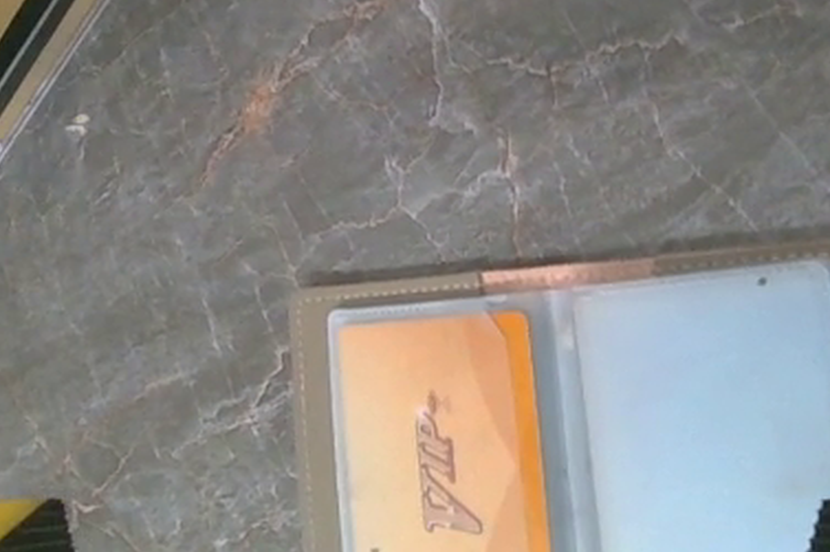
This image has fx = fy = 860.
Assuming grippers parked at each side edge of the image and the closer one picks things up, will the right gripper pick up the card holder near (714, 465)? yes
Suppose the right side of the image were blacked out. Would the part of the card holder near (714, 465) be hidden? yes
